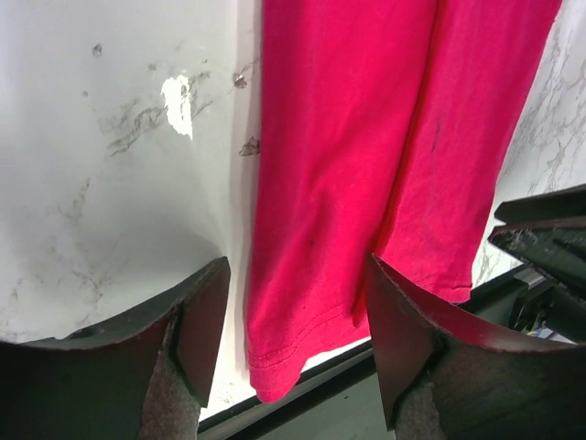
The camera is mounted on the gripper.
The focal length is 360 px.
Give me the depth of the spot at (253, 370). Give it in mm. ~174 millimeters
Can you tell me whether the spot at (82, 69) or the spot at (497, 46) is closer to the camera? the spot at (82, 69)
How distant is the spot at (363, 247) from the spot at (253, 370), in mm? ~85 millimeters
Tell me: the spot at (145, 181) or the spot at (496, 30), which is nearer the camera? the spot at (145, 181)
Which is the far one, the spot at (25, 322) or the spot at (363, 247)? the spot at (363, 247)
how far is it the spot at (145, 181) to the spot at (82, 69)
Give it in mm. ~37 millimeters
